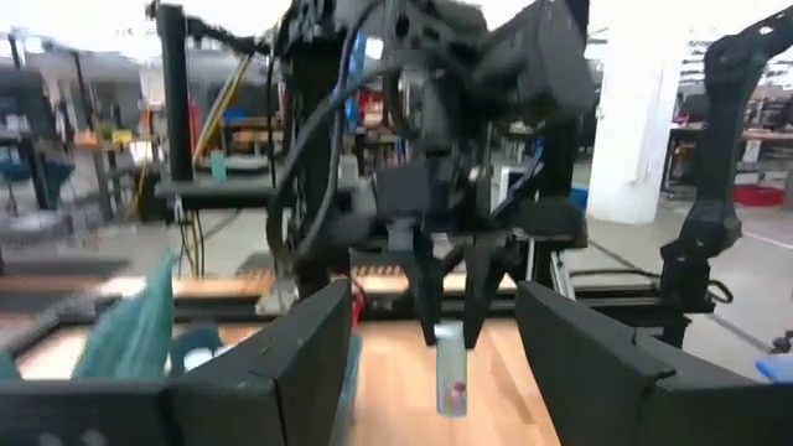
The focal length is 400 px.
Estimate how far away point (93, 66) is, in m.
3.91
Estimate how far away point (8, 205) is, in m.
3.40
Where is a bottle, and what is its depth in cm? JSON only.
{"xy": [450, 347], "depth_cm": 28.1}
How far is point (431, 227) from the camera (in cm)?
27.4
